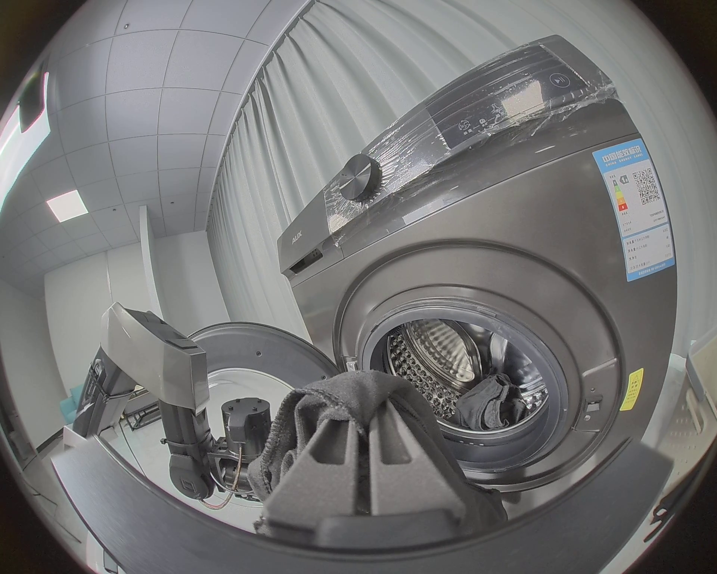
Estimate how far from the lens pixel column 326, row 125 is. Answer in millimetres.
845
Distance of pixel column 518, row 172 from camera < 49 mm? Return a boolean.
false
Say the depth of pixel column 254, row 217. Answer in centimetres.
164.4
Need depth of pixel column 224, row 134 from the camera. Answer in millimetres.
1734
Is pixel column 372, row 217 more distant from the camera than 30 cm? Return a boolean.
false
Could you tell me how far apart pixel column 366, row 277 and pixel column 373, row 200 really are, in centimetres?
10.9
